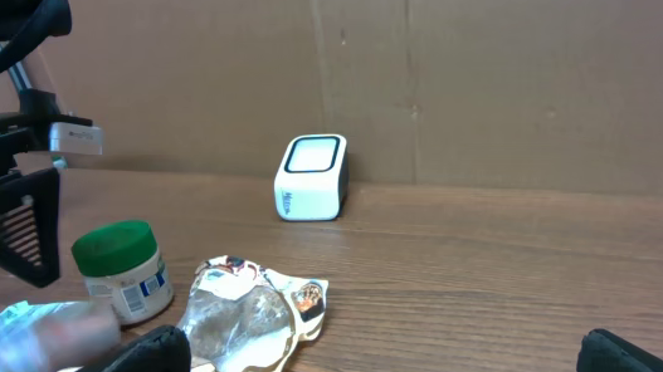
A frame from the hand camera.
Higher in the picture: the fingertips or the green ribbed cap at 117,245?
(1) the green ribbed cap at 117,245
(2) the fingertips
(1)
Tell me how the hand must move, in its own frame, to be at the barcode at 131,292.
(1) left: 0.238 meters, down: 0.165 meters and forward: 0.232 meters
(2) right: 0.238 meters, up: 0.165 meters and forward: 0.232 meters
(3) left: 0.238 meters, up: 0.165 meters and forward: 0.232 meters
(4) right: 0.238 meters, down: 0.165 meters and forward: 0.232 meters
(1)
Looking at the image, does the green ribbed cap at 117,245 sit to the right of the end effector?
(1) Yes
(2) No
(2)
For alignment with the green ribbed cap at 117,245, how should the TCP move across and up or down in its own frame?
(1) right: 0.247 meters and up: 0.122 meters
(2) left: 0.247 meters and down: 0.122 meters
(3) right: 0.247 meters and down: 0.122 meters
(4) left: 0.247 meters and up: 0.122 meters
(2)
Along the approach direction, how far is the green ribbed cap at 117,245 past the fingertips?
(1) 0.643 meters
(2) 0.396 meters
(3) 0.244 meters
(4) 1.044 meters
(3)
